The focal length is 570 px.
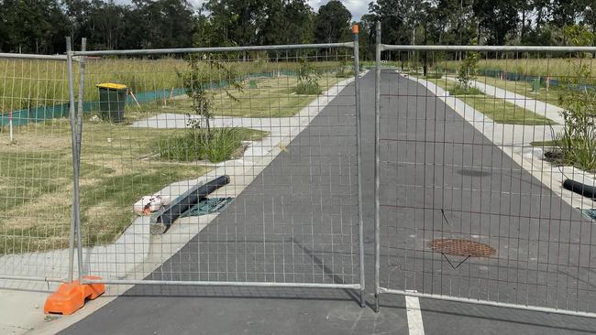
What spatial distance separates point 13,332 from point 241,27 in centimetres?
7393

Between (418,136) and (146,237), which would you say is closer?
(146,237)

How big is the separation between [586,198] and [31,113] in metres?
12.9

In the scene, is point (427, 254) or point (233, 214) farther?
point (233, 214)

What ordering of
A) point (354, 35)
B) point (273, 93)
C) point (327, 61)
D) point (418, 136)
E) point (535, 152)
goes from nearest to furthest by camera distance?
point (354, 35) < point (327, 61) < point (273, 93) < point (535, 152) < point (418, 136)

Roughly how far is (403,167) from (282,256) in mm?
5453

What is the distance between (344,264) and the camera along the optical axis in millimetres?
5598

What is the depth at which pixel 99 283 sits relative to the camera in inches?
192

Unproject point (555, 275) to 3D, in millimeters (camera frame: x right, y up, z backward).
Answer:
(2410, -1010, -5340)

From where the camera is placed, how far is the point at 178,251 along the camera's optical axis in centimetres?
612

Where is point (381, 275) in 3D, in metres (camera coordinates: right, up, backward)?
(0.78, -1.00, -5.30)

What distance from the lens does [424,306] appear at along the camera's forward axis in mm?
4668

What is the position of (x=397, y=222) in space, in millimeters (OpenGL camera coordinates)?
(1247, -696, -7145)

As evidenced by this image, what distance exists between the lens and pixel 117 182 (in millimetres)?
9180

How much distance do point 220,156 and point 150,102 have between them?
5.36 feet

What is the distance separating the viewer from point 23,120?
14.6 metres

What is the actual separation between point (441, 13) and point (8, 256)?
52.8m

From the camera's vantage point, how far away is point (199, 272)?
17.9 ft

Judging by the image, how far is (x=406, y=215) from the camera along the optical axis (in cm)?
744

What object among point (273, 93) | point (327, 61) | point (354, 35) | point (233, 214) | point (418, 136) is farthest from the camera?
point (418, 136)

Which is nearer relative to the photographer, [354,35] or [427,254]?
[354,35]

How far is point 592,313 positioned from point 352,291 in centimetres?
188

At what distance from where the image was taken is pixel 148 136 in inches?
540
